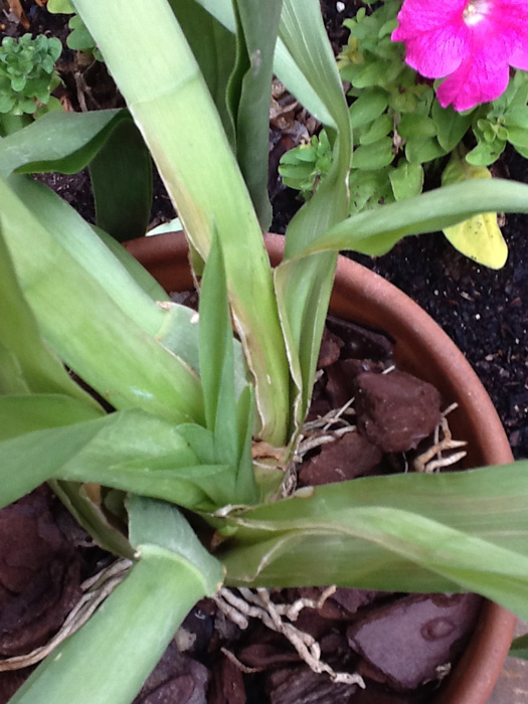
- The pink petal located at (474,83) — depth in millimetres?
- roughly 428 mm
- What distance is the lava rock located at (413,638) from the camera at in millimetres?
- roughly 359 mm
- What distance separates the surface at (226,503) from the camera in millimetres?
- roughly 315 mm
- Does the gap between the lens and the yellow leaf located at (478,226) exceed 900 mm? (Y/N)
- N
- Which sits further from the lens, the surface at (37,3) or the pot rim located at (438,373)?
- the surface at (37,3)
- In the actual world, the lava rock located at (413,638) is how far from the pot rim located at (438,373) in millimetres?
- roughly 101 mm
- How much extra distance from the camera does the surface at (481,283) have compared with the surface at (431,499) in millimetres?
- roughly 213 mm
